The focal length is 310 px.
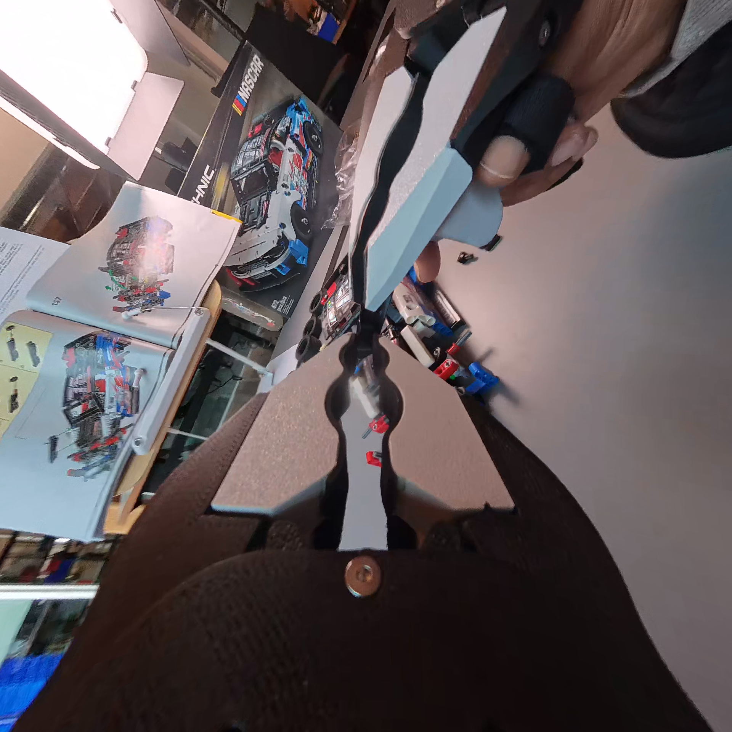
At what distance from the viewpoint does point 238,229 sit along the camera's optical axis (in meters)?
0.529

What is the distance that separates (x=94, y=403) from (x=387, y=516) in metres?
0.403

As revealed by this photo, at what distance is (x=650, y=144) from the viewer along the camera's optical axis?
0.182 m

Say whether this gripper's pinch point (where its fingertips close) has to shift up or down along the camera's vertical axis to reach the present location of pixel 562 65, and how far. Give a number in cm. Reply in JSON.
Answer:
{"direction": "up", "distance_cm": 9.9}

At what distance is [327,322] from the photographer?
30.1 cm

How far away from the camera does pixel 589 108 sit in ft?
0.448

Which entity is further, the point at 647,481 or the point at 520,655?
the point at 647,481

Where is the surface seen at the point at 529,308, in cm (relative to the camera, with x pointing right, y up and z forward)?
(11.4, 4.0, 21.4)

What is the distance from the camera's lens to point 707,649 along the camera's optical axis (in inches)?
4.24

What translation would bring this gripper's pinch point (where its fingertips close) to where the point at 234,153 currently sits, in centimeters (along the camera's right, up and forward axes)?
(-22.8, 35.4, 38.0)

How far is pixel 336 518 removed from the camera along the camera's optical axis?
0.280 metres

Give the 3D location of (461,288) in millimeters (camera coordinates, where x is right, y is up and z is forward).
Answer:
(85, 70, 276)

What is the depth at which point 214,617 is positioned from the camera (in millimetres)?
45

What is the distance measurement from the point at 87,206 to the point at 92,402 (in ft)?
16.392

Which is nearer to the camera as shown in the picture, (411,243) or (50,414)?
(411,243)

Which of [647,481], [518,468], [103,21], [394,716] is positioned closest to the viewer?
[394,716]

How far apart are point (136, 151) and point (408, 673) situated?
0.715m

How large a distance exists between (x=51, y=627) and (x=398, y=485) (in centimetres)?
652.4

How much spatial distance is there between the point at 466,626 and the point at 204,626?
0.038 meters

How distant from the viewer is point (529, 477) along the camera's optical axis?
7.1 cm

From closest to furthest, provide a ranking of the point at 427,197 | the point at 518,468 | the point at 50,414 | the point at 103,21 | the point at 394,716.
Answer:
the point at 394,716, the point at 518,468, the point at 427,197, the point at 50,414, the point at 103,21

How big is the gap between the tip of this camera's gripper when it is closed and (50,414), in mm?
456

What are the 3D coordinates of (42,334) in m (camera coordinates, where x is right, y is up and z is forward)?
(-0.409, 0.040, 0.388)

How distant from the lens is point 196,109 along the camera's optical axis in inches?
142.89

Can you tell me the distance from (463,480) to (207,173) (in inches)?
25.41

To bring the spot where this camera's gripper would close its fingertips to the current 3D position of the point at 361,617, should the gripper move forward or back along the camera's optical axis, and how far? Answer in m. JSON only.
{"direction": "back", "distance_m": 0.107}
